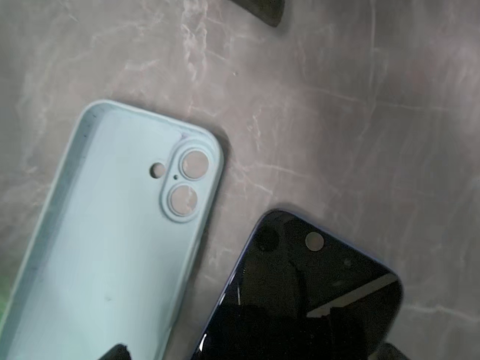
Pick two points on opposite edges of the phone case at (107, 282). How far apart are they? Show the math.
True span: about 7.8 cm
Opposite edges: (25, 256), (179, 305)
Span in the image = sqrt((179 - 25)^2 + (305 - 256)^2) = 162 px
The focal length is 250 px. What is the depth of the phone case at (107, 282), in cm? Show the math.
Distance from the camera = focal length * true span / span in the image = 250 * 7.8 / 162 = 12.0 cm
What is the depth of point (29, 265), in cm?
12.0
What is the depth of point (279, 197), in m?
0.122
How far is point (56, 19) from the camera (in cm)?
13.3
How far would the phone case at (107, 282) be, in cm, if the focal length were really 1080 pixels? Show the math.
Distance from the camera = focal length * true span / span in the image = 1080 * 7.8 / 162 = 52.0 cm
